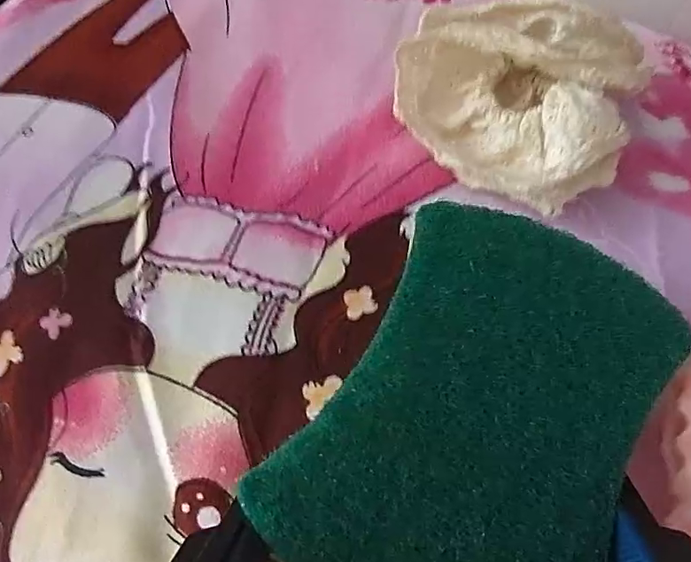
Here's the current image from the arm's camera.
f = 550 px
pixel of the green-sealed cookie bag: no green-sealed cookie bag in this image
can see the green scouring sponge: yes
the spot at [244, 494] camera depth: 9cm
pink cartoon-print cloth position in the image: [100, 279]
